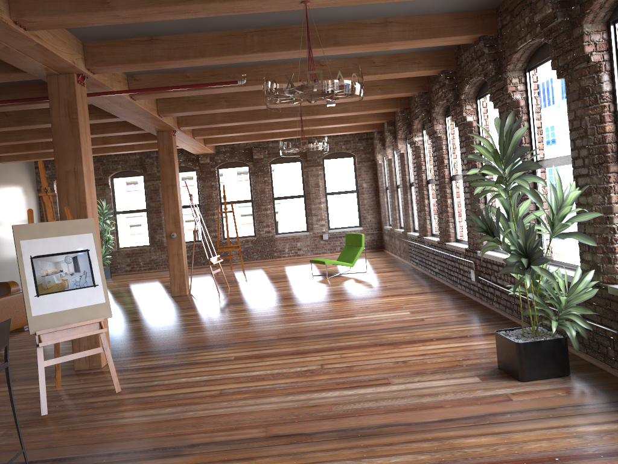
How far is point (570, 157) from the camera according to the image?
4797 mm

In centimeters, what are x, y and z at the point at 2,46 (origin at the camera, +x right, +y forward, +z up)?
(-260, 454, 137)

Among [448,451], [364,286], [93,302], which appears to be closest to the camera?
[448,451]

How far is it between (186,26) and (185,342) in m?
3.57

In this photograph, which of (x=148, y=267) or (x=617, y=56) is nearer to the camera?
(x=617, y=56)

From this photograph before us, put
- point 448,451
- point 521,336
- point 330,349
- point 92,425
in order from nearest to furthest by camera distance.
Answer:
point 448,451
point 92,425
point 521,336
point 330,349

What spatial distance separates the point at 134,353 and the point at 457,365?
141 inches

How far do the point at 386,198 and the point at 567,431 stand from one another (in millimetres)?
11258

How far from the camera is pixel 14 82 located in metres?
6.84

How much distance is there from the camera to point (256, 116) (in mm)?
9983

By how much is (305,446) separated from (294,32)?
401 centimetres

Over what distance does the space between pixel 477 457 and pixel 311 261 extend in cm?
796

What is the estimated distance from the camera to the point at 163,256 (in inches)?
581

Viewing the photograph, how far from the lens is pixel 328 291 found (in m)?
9.01

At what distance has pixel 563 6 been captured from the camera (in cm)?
420

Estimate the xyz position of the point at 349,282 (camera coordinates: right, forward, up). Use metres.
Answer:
(0.74, 9.77, -1.37)

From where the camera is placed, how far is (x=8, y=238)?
12947mm

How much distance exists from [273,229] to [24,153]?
6388 millimetres

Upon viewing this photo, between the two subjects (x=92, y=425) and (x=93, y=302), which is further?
(x=93, y=302)

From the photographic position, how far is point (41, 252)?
4.68 m

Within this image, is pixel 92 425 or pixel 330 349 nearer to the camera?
pixel 92 425

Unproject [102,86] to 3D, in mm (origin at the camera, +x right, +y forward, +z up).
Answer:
(-2394, 6192, 1402)

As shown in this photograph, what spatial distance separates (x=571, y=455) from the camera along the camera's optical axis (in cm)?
297
